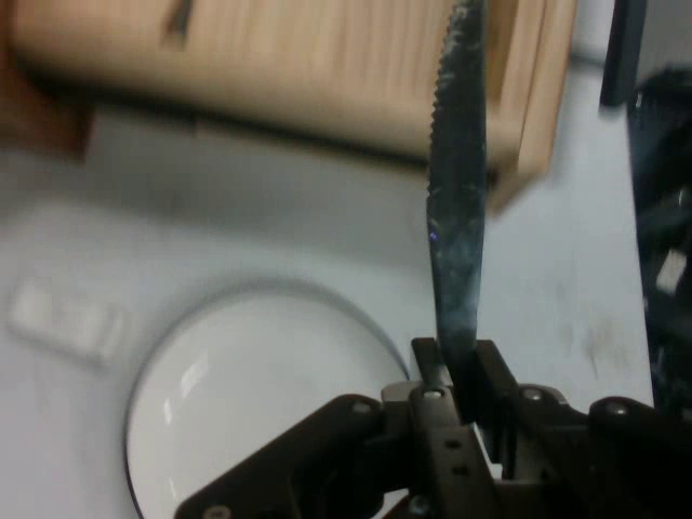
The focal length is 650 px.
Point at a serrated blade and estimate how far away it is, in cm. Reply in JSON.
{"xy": [461, 194], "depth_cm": 17.1}
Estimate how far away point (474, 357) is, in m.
0.171
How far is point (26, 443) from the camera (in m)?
0.418
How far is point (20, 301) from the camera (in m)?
0.433
